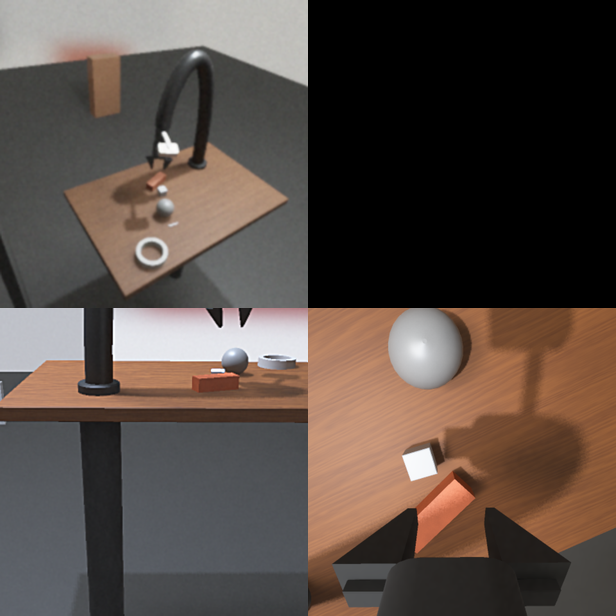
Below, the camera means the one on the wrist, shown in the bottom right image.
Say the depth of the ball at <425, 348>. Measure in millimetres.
approx. 166 mm

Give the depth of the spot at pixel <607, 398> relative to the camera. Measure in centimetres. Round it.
approx. 26 cm

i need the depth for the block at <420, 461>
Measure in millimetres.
approx. 227 mm

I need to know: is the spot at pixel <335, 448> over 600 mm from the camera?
no

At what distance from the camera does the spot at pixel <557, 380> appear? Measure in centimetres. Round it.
approx. 25 cm

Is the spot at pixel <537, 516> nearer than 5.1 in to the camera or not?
no

